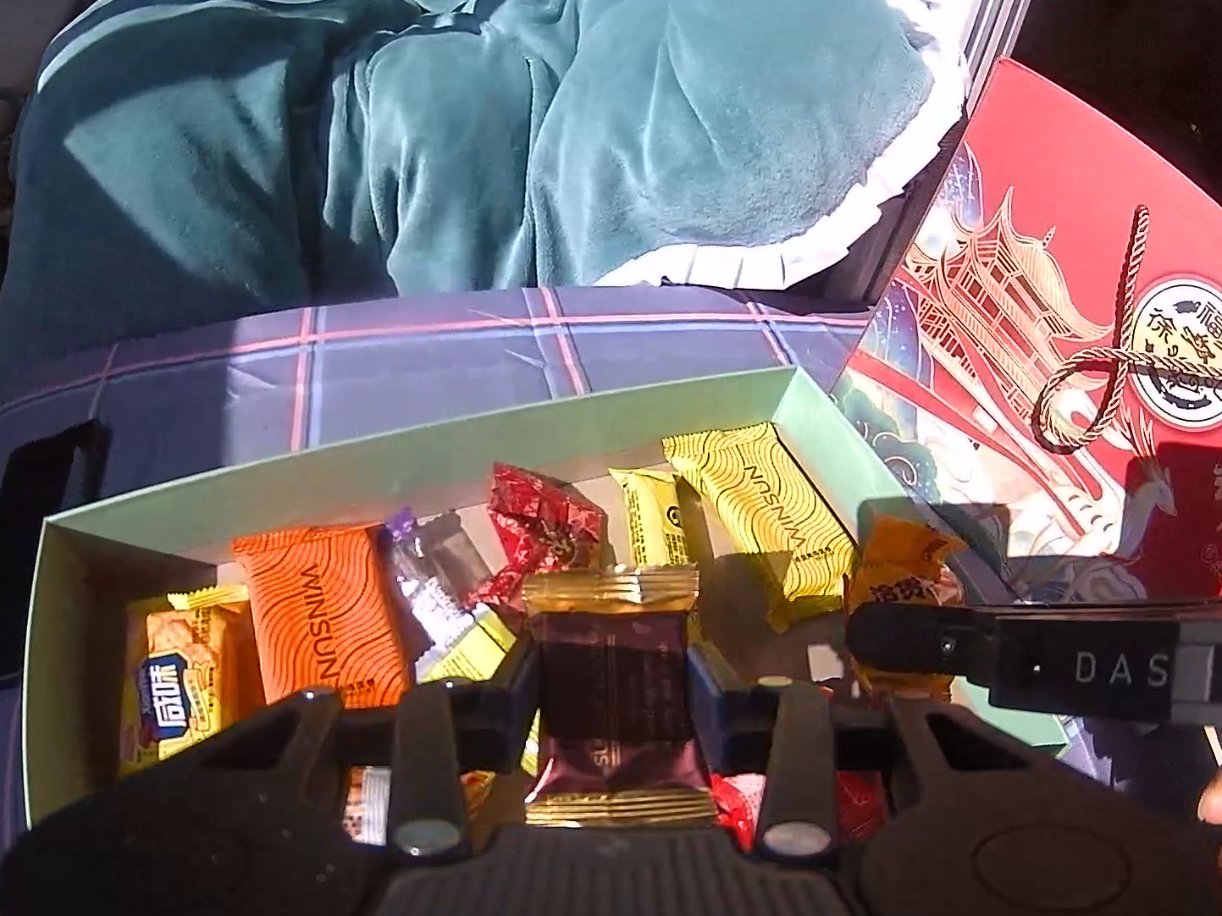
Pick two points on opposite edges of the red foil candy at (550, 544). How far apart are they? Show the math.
True span ~ 4.9 cm
Edges: (496, 533), (602, 555)
Apparent span = sqrt((602 - 496)**2 + (555 - 533)**2) = 108 px
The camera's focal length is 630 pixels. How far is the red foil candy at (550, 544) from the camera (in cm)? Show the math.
Distance from the camera = focal length * true span / apparent span = 630 * 4.9 / 108 = 28.6 cm
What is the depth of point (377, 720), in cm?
9.3
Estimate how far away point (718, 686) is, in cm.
10.9
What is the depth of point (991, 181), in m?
0.251
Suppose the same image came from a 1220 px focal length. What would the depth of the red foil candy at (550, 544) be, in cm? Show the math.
Distance from the camera = focal length * true span / apparent span = 1220 * 4.9 / 108 = 55.4 cm
